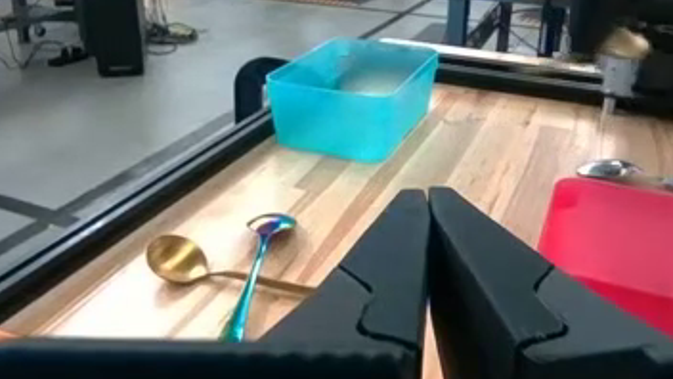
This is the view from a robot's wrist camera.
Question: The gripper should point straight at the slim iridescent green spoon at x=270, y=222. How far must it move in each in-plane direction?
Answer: left 8.5 cm, down 16.8 cm

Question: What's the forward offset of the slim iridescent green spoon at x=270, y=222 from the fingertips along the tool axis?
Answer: approximately 28.9 cm

